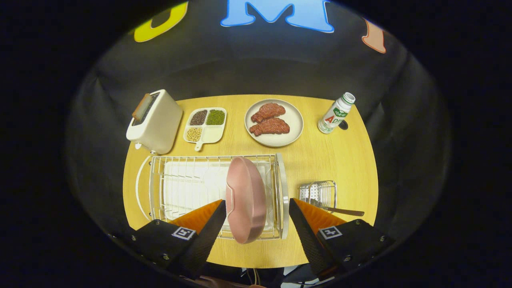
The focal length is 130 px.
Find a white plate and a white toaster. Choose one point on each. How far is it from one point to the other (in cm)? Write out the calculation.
White plate: at (274, 140), depth ~ 41.0 cm
White toaster: at (152, 130), depth ~ 28.8 cm
Difference in the image plane ~ 36.8 cm
Depth difference = 41.0 - 28.8 = 12.2 cm
Distance = sqrt(difference in the image plane**2 + depth difference**2) = sqrt(36.8**2 + 12.2**2) = 38.8 cm
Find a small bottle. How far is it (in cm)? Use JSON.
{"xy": [337, 113], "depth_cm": 31.7}
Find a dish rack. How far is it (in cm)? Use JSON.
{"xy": [187, 178], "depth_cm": 35.8}
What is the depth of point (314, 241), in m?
0.062
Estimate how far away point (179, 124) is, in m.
0.444
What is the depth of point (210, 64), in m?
0.349
